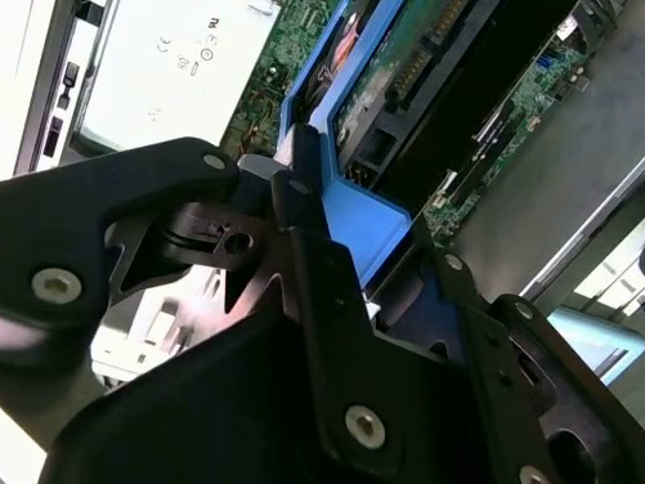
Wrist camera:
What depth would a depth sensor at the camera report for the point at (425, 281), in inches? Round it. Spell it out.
five inches
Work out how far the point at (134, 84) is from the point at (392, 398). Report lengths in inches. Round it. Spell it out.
ten inches
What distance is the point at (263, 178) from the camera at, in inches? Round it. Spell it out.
five inches
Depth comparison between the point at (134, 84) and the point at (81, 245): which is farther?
the point at (134, 84)
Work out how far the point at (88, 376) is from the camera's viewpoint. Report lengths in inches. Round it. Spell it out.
three inches
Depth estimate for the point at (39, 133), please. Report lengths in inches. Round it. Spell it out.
eleven inches
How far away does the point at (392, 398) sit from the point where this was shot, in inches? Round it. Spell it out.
three inches
